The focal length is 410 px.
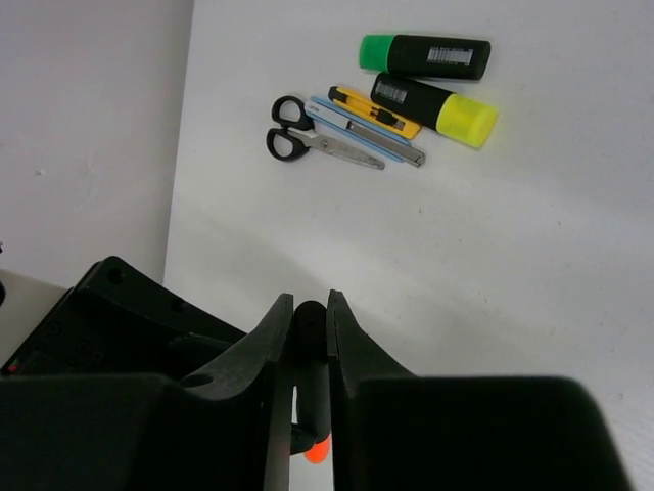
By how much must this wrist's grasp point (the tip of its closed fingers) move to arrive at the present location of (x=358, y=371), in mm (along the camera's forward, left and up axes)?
(-72, -11, -4)

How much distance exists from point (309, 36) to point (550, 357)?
0.34 meters

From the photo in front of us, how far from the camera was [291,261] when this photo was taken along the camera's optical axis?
1.383 feet

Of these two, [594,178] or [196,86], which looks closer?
[594,178]

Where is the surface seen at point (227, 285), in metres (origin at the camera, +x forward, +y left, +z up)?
(0.523, 0.131, -0.048)

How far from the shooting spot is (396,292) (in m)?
0.32

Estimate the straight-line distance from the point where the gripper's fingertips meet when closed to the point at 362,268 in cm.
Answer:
20.2

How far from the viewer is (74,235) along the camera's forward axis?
0.60 m

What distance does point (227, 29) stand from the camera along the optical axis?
497mm

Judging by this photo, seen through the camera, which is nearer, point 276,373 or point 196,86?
point 276,373

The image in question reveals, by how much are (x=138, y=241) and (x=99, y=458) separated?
0.70 meters

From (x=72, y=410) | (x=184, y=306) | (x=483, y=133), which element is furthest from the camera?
(x=483, y=133)

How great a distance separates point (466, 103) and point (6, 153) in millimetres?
571

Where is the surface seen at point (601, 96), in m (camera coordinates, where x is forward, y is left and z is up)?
(0.215, -0.147, 0.082)

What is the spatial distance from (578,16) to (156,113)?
1.884 feet

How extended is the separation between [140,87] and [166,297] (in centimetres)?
51.2

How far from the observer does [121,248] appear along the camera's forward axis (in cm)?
65.0

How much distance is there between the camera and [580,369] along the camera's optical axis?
228mm

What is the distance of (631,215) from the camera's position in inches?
8.18

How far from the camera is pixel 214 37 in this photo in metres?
0.52

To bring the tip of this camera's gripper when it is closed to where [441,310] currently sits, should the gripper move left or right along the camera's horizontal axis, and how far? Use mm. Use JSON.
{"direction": "right", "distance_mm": 87}

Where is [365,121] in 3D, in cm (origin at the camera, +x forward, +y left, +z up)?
(33.0, -3.0, 10.4)

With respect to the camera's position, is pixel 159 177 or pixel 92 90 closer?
pixel 92 90

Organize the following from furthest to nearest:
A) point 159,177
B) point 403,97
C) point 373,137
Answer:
point 159,177 > point 373,137 > point 403,97

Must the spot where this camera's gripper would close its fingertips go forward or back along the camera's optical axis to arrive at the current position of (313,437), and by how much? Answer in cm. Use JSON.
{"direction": "forward", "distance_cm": 1.9}

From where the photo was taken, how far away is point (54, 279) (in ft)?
1.98

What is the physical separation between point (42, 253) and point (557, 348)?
652 millimetres
